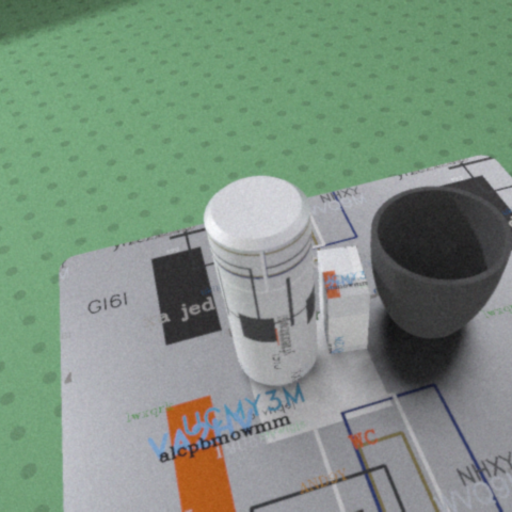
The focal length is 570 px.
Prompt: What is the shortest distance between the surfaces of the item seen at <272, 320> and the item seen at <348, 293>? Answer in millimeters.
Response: 7 mm

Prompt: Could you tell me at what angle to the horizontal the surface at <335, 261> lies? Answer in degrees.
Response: 0°

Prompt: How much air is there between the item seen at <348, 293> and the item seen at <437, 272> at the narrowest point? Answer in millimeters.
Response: 7 mm

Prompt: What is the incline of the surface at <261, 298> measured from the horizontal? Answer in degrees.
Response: 90°

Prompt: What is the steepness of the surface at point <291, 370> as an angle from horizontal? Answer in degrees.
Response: 90°

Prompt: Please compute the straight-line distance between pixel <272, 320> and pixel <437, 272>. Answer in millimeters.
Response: 154 mm

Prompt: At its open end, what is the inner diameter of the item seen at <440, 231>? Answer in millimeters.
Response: 75 mm

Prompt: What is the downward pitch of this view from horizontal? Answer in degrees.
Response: 47°

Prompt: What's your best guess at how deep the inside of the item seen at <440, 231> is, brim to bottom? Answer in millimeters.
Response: 71 mm

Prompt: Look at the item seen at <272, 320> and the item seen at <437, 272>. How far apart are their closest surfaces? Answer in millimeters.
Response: 41 mm

